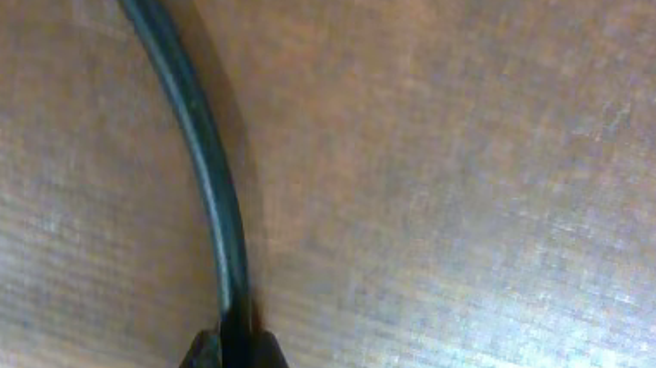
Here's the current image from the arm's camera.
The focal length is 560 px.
The surface at (569,277) is how far from the camera?
[A] 2.0 cm
[B] 3.5 cm
[C] 10.6 cm
[D] 6.1 cm
[C] 10.6 cm
What's the depth of the surface at (52,42) in this frame?
[A] 4.7 cm
[B] 8.7 cm
[B] 8.7 cm
In this picture, how far from the camera is the surface at (522,231)?
[A] 10.3 cm
[B] 4.7 cm
[A] 10.3 cm
How far back from the lens is the surface at (219,64)?
[A] 16.6 cm
[B] 9.1 cm
[B] 9.1 cm
distance from the surface at (52,42) to the surface at (522,231)?
[A] 8.7 cm
[B] 14.9 cm
[A] 8.7 cm
i need the depth for the surface at (136,286)
[A] 17.6 cm
[B] 56.4 cm
[C] 9.8 cm
[D] 31.5 cm
[C] 9.8 cm
what depth is the surface at (420,133) at
[A] 28.0 cm
[B] 9.7 cm
[C] 16.5 cm
[B] 9.7 cm
Give me the range from the camera to the surface at (123,324).
[A] 10.0 cm
[B] 19.6 cm
[A] 10.0 cm
